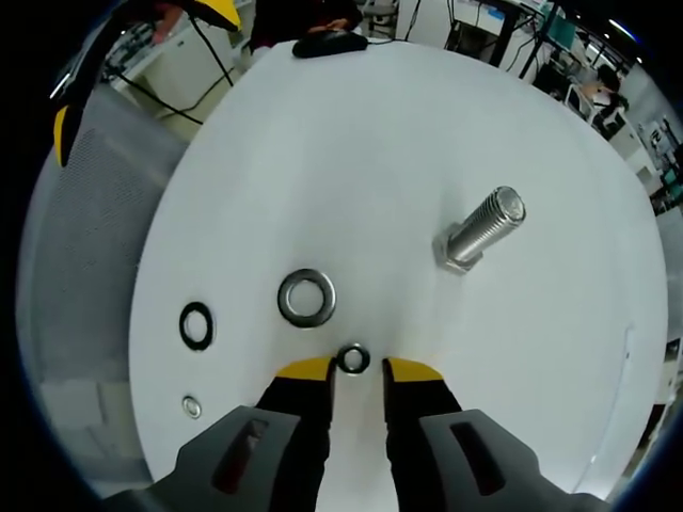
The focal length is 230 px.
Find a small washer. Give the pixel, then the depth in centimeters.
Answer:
(352, 360), 12.3 centimeters

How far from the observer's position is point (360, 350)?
124mm

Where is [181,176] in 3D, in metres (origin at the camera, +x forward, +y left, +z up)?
(0.165, 0.163, 0.082)

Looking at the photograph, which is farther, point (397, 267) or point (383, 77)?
point (383, 77)

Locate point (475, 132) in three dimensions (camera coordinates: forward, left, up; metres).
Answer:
(0.171, -0.123, 0.126)

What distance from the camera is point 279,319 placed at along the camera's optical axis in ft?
0.425

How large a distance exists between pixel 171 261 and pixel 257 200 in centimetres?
8.9

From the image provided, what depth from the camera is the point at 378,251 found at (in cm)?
14.0

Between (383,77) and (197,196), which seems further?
(383,77)

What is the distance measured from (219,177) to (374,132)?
13.6cm

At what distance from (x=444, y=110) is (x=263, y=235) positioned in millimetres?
210

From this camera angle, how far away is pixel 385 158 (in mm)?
160

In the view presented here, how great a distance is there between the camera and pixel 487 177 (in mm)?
156

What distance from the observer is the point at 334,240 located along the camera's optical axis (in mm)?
142

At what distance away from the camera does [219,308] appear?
0.132 metres

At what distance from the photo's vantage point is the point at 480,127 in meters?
0.174

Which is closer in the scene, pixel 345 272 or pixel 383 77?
pixel 345 272

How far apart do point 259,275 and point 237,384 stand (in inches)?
2.94
